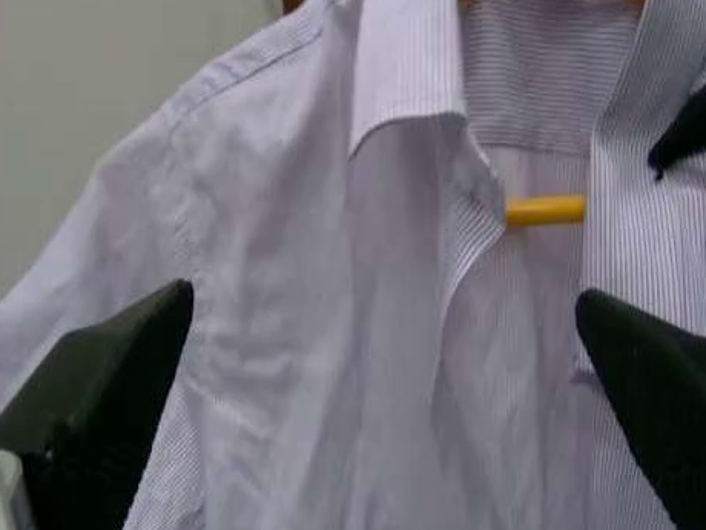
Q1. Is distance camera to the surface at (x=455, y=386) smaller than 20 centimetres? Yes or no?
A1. No

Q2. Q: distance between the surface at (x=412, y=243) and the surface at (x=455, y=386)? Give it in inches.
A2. 3 inches

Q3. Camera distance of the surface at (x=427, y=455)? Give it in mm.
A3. 294 millimetres

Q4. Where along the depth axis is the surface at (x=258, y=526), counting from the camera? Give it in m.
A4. 0.30 metres

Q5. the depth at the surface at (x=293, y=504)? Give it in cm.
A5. 30 centimetres

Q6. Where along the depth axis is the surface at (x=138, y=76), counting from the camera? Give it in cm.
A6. 66 centimetres

